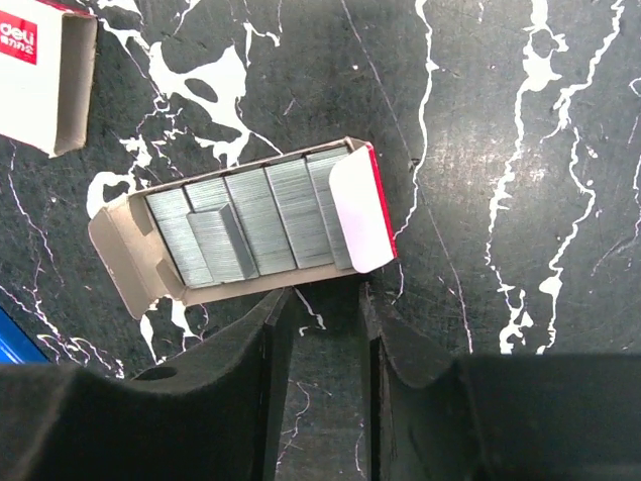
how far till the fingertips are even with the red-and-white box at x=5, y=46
2.4 centimetres.
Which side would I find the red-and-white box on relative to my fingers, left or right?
Left.
